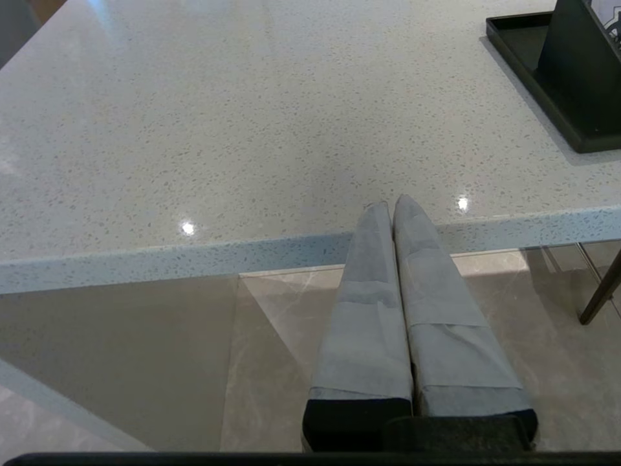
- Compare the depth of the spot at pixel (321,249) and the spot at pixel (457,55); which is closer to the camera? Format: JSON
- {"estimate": "spot at pixel (321,249)"}
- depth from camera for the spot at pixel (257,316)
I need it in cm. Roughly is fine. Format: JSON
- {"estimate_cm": 134}
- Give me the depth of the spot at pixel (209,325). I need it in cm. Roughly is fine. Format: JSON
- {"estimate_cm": 109}
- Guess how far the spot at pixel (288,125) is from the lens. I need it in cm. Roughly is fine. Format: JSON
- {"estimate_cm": 42}
